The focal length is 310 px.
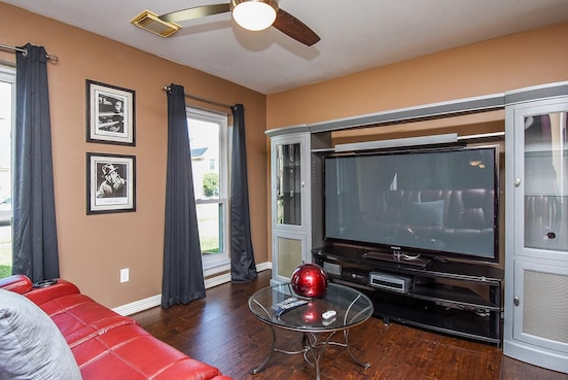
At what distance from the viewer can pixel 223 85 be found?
3.78m

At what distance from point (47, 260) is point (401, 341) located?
2.79m

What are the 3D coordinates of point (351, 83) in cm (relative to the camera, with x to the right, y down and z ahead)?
(79, -124, 362)

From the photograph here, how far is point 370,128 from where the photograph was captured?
3408mm

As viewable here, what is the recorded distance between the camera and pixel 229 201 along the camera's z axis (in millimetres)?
3925

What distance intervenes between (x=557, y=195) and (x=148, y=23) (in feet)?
10.2

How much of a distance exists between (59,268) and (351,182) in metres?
2.67

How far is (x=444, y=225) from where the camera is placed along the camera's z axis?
8.56ft

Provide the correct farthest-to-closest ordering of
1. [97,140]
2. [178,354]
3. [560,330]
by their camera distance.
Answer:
[97,140] > [560,330] > [178,354]

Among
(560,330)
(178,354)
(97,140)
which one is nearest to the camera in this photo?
(178,354)

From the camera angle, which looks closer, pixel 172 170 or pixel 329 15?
pixel 329 15

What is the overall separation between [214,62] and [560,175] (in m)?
3.11

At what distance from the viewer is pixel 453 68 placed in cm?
297

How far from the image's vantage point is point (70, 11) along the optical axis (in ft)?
7.52

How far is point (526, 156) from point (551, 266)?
2.49 feet

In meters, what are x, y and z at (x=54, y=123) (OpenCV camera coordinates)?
(-1.83, -0.53, 2.39)

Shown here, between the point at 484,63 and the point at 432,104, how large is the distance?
0.82m

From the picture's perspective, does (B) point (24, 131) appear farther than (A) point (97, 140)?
No

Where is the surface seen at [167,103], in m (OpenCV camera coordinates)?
(-1.22, -0.90, 3.16)

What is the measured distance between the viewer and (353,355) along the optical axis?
2.14m

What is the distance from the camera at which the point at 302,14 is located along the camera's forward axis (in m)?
2.37

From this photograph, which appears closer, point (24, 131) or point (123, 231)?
point (24, 131)

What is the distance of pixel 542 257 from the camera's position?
211 cm
